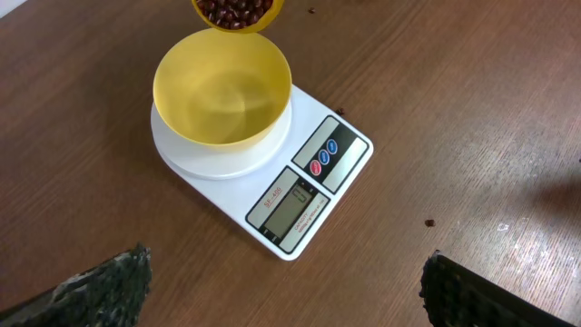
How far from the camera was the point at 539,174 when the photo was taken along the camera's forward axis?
323 millimetres

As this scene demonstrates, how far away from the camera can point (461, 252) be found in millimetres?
294

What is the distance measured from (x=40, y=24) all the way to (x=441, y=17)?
1.730 feet

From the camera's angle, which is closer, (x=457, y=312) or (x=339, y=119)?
(x=457, y=312)

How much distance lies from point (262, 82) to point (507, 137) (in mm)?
285

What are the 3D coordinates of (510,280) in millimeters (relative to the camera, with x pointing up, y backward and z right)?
(-114, -287, 216)

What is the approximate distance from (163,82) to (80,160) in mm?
147

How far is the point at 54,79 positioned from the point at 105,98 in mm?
72

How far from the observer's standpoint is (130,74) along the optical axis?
1.168ft

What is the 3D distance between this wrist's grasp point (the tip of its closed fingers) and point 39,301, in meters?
0.062

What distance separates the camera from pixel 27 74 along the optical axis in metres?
0.354

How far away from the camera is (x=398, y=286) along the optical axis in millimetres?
283

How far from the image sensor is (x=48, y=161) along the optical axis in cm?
31.8

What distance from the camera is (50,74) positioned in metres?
0.354

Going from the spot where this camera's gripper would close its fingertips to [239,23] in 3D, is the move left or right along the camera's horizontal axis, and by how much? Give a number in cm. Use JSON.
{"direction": "left", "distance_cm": 3.4}

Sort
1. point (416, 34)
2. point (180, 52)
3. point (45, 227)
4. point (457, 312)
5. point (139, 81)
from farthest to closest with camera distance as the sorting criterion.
point (416, 34) → point (139, 81) → point (45, 227) → point (180, 52) → point (457, 312)

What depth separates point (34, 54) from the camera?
363mm

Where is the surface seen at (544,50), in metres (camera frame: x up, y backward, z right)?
(0.147, -0.378, 0.328)

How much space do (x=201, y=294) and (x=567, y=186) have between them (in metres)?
0.402

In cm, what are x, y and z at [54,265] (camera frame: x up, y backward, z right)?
(-9.9, -28.4, -23.1)

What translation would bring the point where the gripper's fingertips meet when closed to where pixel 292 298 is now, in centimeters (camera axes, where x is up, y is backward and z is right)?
(-9.3, -18.3, 0.2)

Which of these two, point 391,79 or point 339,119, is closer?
point 339,119

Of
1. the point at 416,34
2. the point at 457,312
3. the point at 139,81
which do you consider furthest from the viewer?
the point at 416,34

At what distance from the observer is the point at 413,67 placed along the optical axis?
14.37 inches

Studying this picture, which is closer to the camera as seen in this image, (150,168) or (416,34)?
(150,168)

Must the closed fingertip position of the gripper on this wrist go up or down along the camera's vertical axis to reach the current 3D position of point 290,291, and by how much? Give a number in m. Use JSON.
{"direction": "down", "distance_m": 0.087}

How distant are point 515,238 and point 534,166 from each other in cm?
8.8
